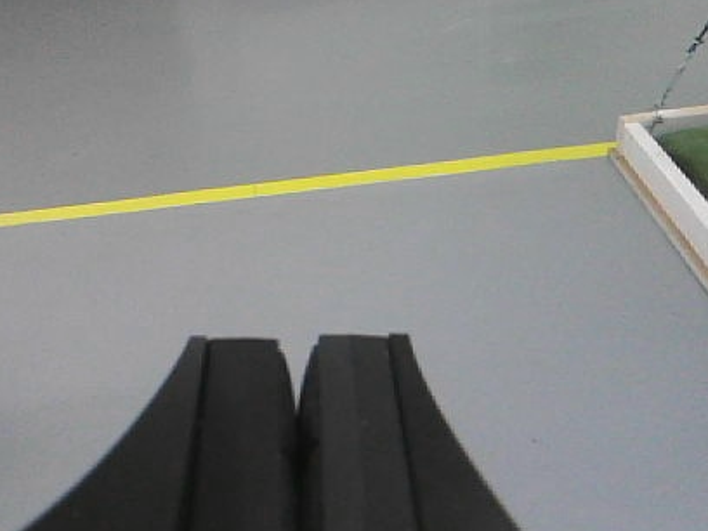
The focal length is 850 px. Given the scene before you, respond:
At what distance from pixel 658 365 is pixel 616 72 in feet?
3.315

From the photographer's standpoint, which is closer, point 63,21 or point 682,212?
point 682,212

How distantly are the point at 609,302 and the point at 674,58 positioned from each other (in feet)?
3.202

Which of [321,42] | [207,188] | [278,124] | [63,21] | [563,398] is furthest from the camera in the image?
[63,21]

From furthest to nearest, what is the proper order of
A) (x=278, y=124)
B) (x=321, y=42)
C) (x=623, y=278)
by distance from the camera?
(x=321, y=42), (x=278, y=124), (x=623, y=278)

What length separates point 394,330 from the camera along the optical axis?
1423 millimetres

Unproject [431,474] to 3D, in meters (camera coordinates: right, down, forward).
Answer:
(0.009, 0.023, 0.101)

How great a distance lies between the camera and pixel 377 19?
2527 millimetres

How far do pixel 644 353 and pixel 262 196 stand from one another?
81.5cm

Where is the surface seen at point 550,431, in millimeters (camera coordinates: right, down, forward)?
(272, 228, 1252)

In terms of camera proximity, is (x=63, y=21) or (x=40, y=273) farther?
(x=63, y=21)

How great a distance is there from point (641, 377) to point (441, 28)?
55.30 inches

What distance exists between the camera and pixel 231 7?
8.955 feet

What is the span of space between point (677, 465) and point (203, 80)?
5.209 feet

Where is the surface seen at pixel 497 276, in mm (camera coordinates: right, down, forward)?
(248, 18, 1528)

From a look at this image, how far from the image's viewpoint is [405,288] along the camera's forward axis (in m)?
1.522

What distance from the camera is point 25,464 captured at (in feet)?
4.192

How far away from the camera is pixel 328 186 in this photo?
1815mm

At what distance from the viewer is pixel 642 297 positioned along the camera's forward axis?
4.774ft

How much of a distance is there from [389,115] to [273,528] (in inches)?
78.61

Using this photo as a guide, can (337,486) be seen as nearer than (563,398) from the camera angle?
Yes

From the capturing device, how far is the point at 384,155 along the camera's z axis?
6.237 ft

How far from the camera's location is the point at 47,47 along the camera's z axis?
2600 mm
